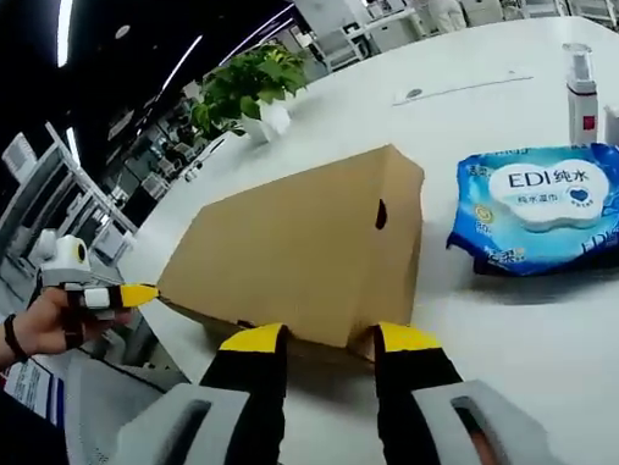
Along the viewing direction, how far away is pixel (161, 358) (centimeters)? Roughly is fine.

173

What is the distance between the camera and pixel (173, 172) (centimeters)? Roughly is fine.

535

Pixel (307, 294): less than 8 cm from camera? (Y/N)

N

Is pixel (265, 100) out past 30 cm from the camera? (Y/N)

Y

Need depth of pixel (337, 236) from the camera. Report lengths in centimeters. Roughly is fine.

14

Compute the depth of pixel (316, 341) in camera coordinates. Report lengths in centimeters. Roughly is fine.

11

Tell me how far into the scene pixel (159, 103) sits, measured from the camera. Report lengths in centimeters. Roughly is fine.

507

